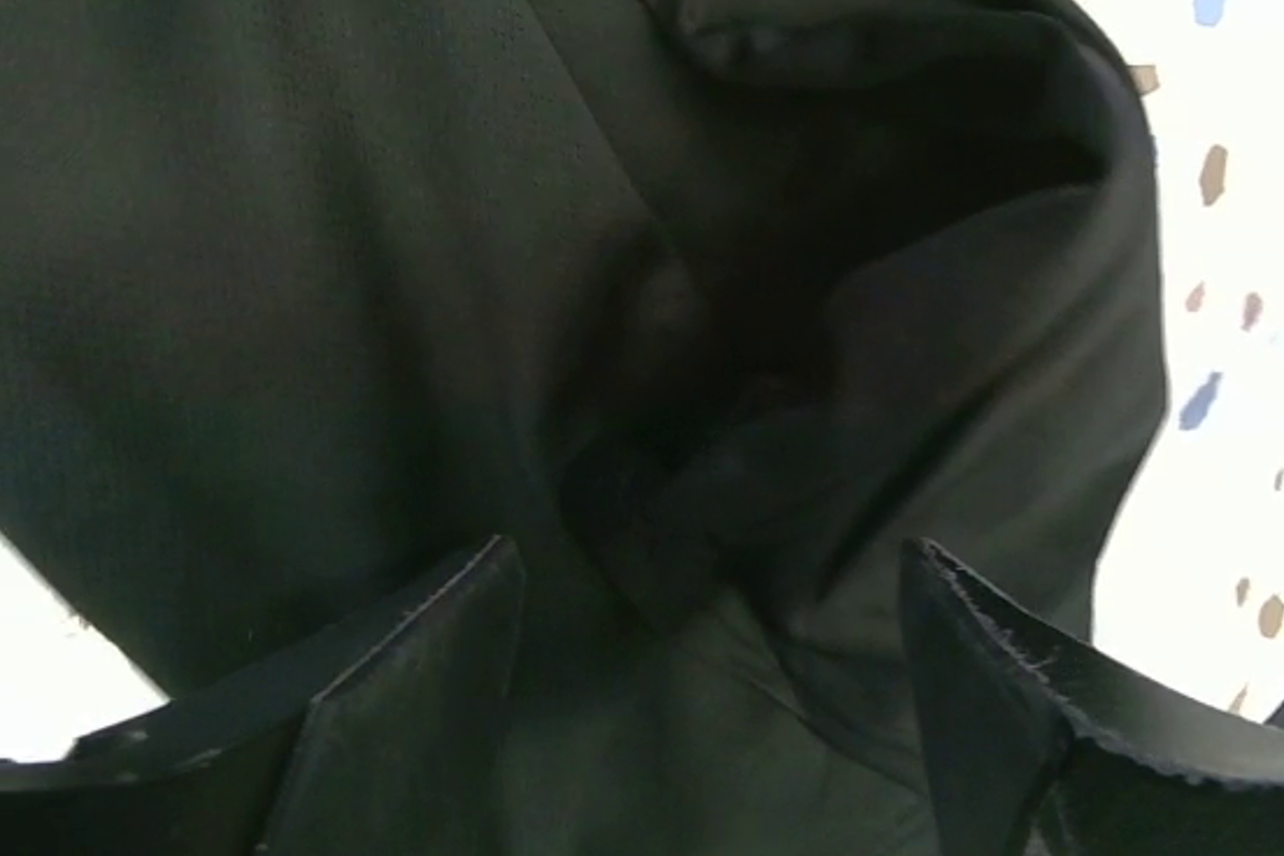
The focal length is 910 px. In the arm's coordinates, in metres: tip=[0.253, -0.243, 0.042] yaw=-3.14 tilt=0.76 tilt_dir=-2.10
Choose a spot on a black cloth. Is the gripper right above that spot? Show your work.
Black cloth: pixel (657, 212)
Where the gripper would land: (702, 553)
Gap right in the image ~ 0.001 m
Gap up in the image ~ 0.055 m
Image right, in the arm's axes = (cos(yaw), sin(yaw)) = (cos(-3.14), sin(-3.14)) = (-1.000, -0.002)
Image up, in the arm's axes = (-sin(yaw), cos(yaw)) = (0.002, -1.000)
Move = gap right * image right + gap up * image up = 0.001 * (-1.000, -0.002) + 0.055 * (0.002, -1.000) = (-0.001, -0.055) m
New position = tip + move = (0.253, -0.243) + (-0.001, -0.055) = (0.252, -0.298) m
Length of the move = sqrt((-0.001)**2 + (-0.055)**2) = 0.055 m
Lined up (within 0.02 m)? 0.055 >= 0.02, so no
